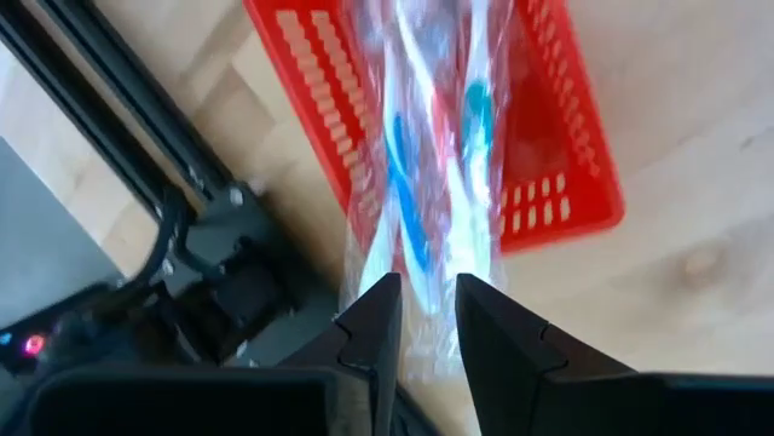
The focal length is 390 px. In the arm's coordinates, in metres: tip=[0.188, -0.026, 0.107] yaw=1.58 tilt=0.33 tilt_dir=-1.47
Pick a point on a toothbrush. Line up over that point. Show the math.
Toothbrush: at (479, 103)
Going straight down, the gripper lands at: (462, 216)
Gap right in the picture ~ 0.002 m
Gap up in the picture ~ 0.044 m
Picture right, in the arm's axes = (cos(yaw), sin(yaw)) = (cos(1.58), sin(1.58)) = (-0.009, 1.000)
Picture up, in the arm's axes = (-sin(yaw), cos(yaw)) = (-1.000, -0.009)
Move = gap right * picture right + gap up * picture up = 0.002 * (-0.009, 1.000) + 0.044 * (-1.000, -0.009) = (-0.044, 0.002) m
Goal = tip + move = (0.188, -0.026) + (-0.044, 0.002) = (0.144, -0.024) m
Distance to move = sqrt((-0.044)**2 + 0.002**2) = 0.044 m
Lined up already (within 0.02 m)? 0.044 >= 0.02, so no
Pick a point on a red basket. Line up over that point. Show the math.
Red basket: at (562, 204)
Going straight down, the gripper lands at: (462, 216)
Gap right in the picture ~ 0.039 m
Gap up in the picture ~ 0.004 m
Picture right, in the arm's axes = (cos(yaw), sin(yaw)) = (cos(1.58), sin(1.58)) = (-0.009, 1.000)
Picture up, in the arm's axes = (-sin(yaw), cos(yaw)) = (-1.000, -0.009)
Move = gap right * picture right + gap up * picture up = 0.039 * (-0.009, 1.000) + 0.004 * (-1.000, -0.009) = (-0.004, 0.039) m
Goal = tip + move = (0.188, -0.026) + (-0.004, 0.039) = (0.184, 0.013) m
Distance to move = sqrt((-0.004)**2 + 0.039**2) = 0.039 m
Lined up already (within 0.02 m)? 0.039 >= 0.02, so no
